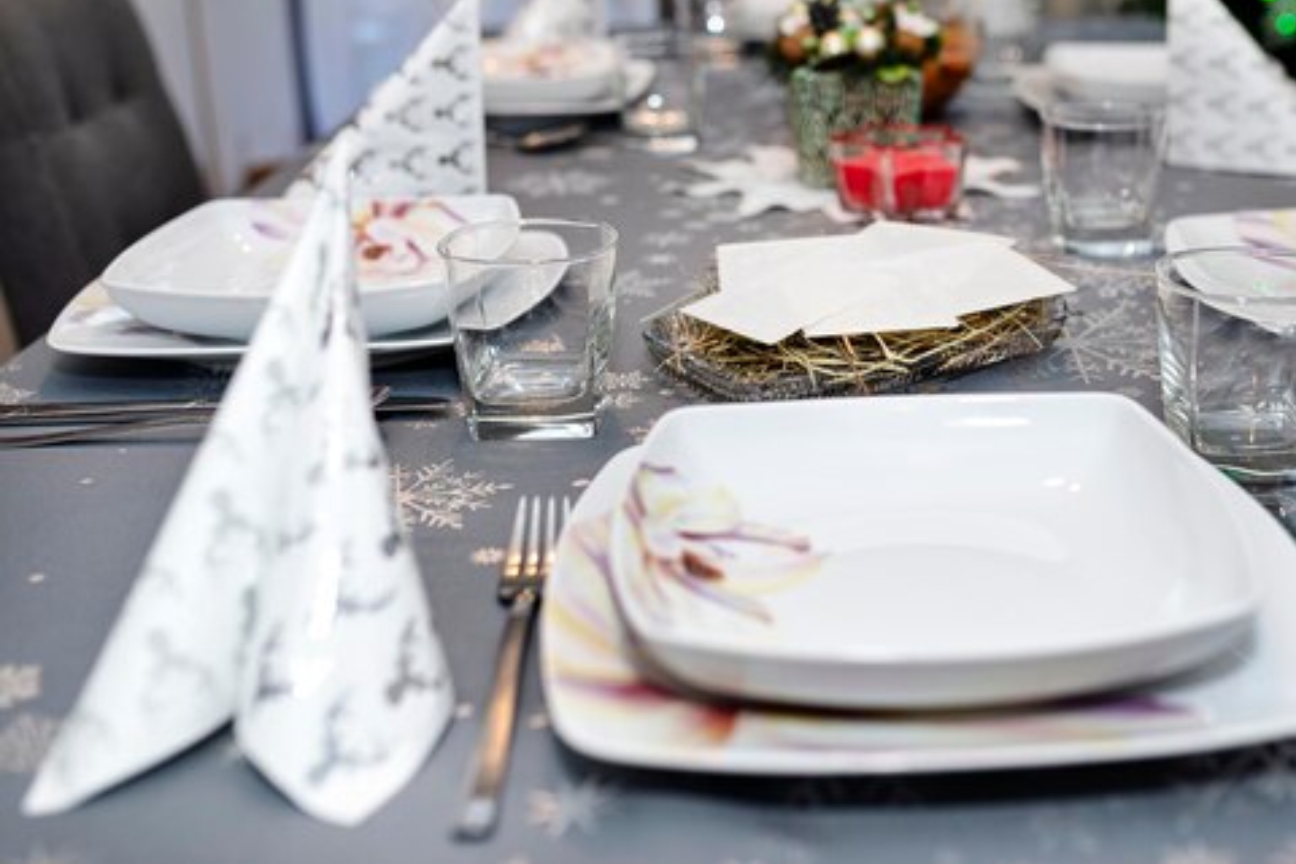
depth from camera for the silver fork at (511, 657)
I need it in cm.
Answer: 72.2 centimeters
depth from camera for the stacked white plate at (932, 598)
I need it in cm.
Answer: 74.7 centimeters
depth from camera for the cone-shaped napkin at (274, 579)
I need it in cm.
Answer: 70.6 centimeters
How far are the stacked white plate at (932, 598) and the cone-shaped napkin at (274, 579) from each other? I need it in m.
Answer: 0.203 meters
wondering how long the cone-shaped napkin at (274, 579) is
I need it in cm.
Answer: 17.8 centimeters
